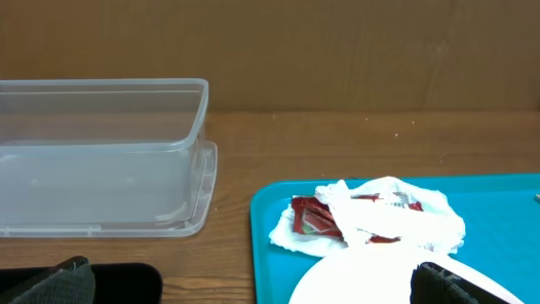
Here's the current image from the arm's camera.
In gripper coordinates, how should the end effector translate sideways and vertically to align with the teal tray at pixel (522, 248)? 0.261m to the right, then 0.149m down.
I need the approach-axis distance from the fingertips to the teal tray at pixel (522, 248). 0.180m.
